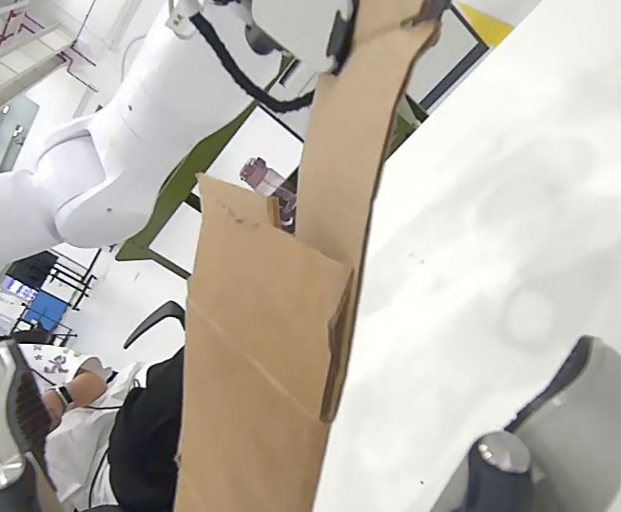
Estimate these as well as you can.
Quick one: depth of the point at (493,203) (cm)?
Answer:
42.8 cm
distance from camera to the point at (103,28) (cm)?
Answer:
602.4 cm
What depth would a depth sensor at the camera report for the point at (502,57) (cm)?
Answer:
53.6 cm
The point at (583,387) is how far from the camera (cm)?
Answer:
8.2 cm
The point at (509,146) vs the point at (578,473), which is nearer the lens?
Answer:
The point at (578,473)
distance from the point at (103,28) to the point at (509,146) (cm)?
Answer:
694.7 cm
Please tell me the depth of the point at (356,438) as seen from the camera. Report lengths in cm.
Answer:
40.6 cm
